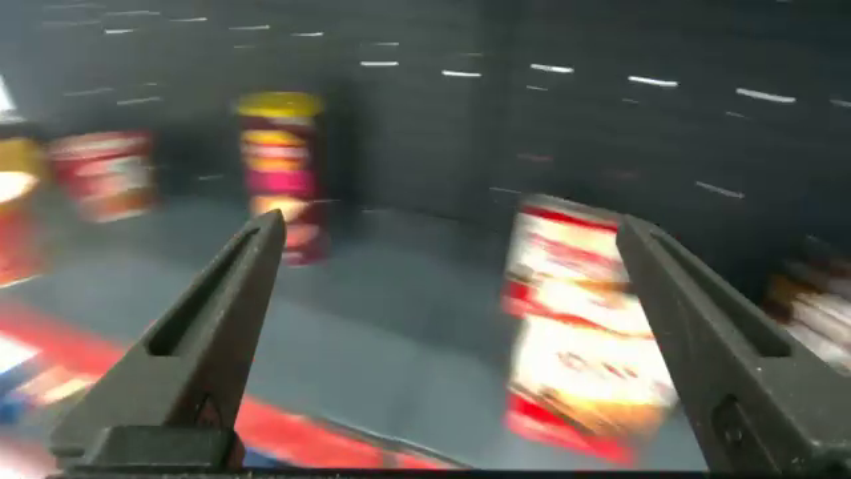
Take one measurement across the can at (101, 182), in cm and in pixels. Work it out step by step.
True span ~ 12.7 cm
Edges: (99, 133), (104, 221)
Span in pixels = sqrt((104 - 99)**2 + (221 - 133)**2) = 88 px
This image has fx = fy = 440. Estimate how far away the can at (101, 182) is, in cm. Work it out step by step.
Depth = focal length * true span / span in pixels = 440 * 12.7 / 88 = 63.5 cm
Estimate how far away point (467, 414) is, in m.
0.40
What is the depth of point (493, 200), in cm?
57.9
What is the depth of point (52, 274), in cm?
53.8
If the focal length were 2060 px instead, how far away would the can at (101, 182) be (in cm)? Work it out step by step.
Depth = focal length * true span / span in pixels = 2060 * 12.7 / 88 = 297.3 cm
